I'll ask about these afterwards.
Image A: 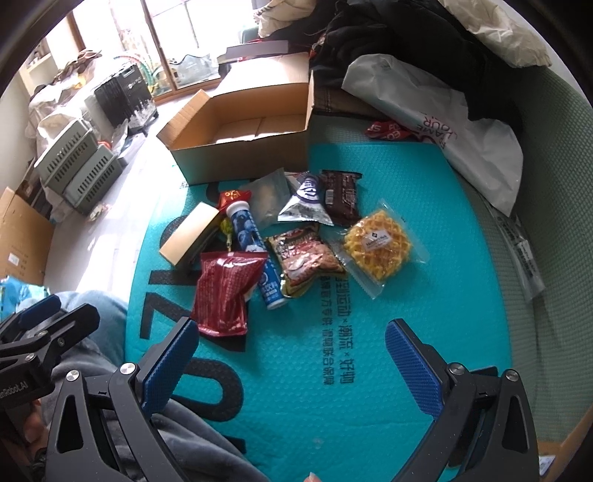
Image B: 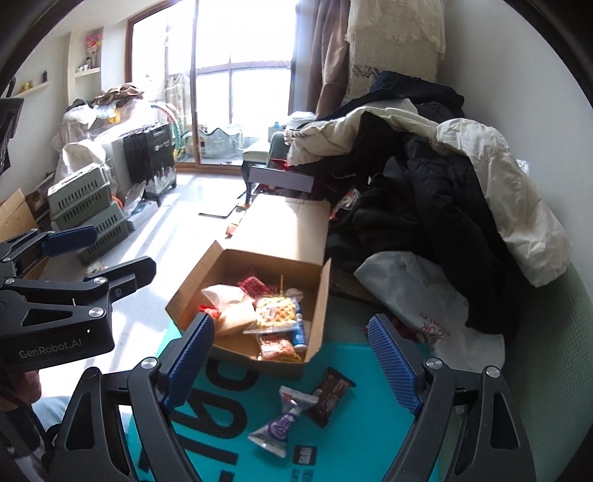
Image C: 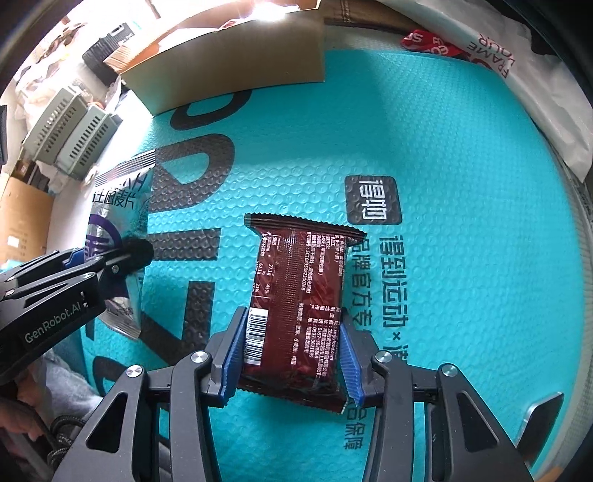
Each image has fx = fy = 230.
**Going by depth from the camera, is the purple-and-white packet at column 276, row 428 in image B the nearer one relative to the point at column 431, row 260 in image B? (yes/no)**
yes

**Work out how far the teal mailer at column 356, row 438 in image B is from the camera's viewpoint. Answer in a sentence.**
The camera is 29.0 cm from the teal mailer at column 356, row 438 in image B.

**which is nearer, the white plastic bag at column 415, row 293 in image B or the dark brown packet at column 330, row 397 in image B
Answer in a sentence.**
The dark brown packet is closer.

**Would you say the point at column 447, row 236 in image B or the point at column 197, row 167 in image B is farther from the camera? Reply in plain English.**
The point at column 197, row 167 in image B, by depth.

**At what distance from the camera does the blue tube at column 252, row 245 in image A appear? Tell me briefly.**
27.3 cm, roughly.

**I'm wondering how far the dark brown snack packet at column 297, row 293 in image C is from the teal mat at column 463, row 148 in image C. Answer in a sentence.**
My estimate is 19.2 cm.

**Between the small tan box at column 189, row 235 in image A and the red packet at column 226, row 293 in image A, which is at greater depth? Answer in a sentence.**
The small tan box is more distant.

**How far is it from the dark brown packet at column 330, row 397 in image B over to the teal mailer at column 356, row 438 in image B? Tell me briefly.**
Around 9.7 cm, point to point.

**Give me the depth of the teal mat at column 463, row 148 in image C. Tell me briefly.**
About 14.5 cm from the camera.

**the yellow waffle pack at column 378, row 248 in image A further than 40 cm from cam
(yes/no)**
no

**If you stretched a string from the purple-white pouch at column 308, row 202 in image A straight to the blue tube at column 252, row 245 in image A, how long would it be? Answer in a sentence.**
They're about 8.6 cm apart.

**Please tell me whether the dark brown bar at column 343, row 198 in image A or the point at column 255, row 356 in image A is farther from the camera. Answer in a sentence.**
The farther one is the dark brown bar at column 343, row 198 in image A.

